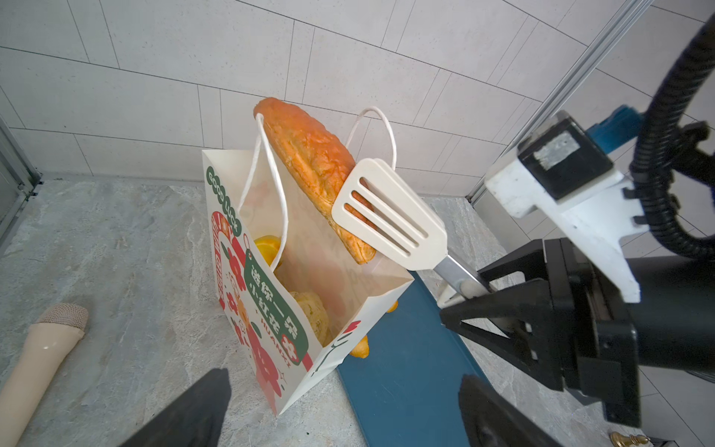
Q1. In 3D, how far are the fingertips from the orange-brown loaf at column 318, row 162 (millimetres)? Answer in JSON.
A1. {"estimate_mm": 124}

